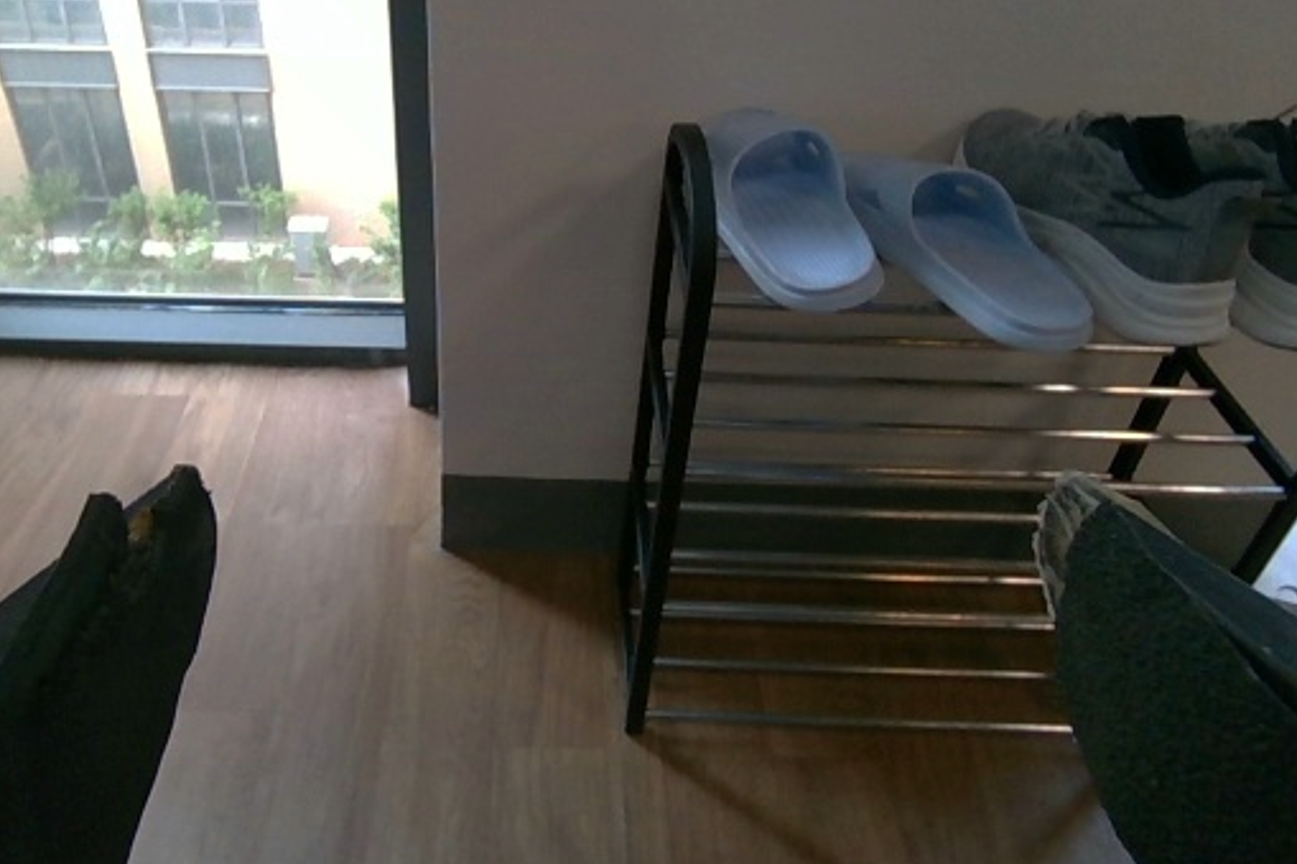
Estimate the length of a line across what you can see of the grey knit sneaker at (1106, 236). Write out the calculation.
Physical size ≈ 12.4 cm
Endpoints: (1102, 319), (1112, 116)
Apparent size = √((1112 − 1102)² + (319 − 116)²) = 203 px
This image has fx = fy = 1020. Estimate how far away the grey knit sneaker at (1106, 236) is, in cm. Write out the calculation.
Depth = focal length × physical size ÷ apparent size = 1020 × 12.4 ÷ 203 = 62.3 cm
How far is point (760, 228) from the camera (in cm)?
63.3
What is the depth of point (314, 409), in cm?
123.8
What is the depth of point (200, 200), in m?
1.395
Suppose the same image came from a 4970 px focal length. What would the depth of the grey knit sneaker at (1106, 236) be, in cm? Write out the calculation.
Depth = focal length × physical size ÷ apparent size = 4970 × 12.4 ÷ 203 = 303.6 cm
